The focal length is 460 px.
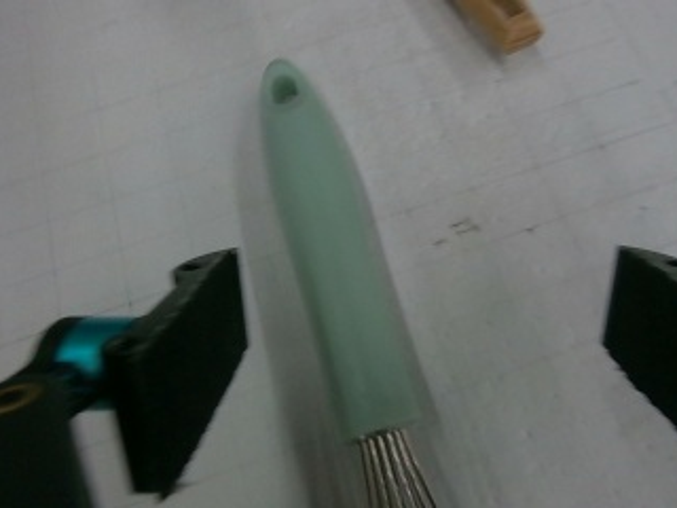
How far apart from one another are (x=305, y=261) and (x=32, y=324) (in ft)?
0.313

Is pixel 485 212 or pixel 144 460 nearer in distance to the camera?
pixel 144 460

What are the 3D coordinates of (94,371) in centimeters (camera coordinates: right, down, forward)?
(-3.4, 1.6, 6.7)

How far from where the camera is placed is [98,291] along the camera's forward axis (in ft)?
0.521

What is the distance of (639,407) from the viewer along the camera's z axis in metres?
0.125

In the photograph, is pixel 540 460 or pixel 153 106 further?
pixel 153 106

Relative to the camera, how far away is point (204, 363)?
8.1 cm

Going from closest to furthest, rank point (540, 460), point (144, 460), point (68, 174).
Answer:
point (144, 460)
point (540, 460)
point (68, 174)

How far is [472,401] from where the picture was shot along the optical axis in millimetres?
132

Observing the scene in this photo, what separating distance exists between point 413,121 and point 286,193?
0.182ft

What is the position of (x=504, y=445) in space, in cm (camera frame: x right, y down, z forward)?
(4.7, 5.5, 12.7)

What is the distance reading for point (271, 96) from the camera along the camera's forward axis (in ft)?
0.513

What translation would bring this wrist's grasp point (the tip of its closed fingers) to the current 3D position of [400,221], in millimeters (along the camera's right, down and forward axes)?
(3, -17, 41)

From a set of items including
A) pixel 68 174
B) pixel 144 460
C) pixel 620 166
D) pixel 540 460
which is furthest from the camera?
pixel 68 174

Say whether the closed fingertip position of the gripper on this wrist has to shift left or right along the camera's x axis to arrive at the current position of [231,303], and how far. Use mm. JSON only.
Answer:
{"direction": "left", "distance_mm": 40}

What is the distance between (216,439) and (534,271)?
0.358 ft

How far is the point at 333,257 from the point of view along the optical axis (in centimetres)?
13.0

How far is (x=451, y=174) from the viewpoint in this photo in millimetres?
155

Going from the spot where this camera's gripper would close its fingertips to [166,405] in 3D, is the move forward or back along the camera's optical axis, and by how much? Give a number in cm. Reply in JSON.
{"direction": "back", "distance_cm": 4.2}

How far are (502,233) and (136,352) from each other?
0.116 meters

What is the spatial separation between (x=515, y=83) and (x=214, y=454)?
6.26 inches

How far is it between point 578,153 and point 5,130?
21.1 centimetres

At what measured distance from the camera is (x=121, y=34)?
192mm

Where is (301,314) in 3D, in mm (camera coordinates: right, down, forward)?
(-11, 19, 147)

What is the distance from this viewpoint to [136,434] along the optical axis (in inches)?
2.57

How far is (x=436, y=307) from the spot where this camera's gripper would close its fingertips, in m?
0.035

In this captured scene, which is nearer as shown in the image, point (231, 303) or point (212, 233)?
point (231, 303)
